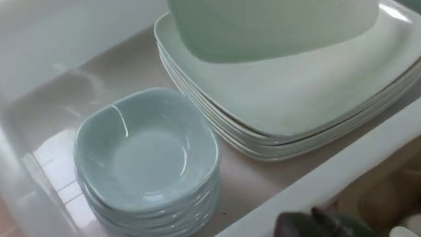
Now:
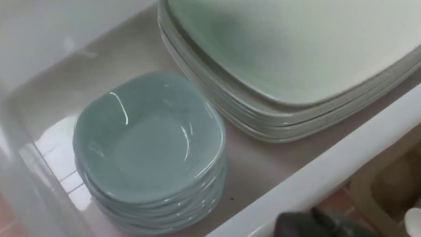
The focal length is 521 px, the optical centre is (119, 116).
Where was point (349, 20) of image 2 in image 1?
[339, 47]
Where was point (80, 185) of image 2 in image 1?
[78, 195]
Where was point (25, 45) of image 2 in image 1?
[27, 59]
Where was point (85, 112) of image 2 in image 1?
[87, 124]
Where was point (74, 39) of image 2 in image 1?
[75, 55]
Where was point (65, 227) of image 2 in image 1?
[65, 234]
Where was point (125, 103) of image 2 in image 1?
[126, 117]
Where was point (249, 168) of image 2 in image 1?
[241, 185]
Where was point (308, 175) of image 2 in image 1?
[299, 190]
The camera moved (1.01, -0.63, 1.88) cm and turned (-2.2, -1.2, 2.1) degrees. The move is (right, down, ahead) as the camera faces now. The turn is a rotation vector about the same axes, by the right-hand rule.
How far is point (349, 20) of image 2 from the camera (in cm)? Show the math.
In image 1: (339, 47)
Lens distortion: small
With the camera's turn undone = (339, 47) rotated by (2.2, 1.2, -2.1) degrees = (350, 17)
Shift in y = 17 − 20 = -3 px, too small to triangulate
Depth ≈ 53.3 cm
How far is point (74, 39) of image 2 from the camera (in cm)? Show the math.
In image 1: (75, 55)
Lens distortion: small
With the camera's turn undone = (75, 55) rotated by (2.2, 1.2, -2.1) degrees = (83, 36)
Shift in x = 83 − 74 = 9 px, too small to triangulate
Depth ≈ 65.4 cm
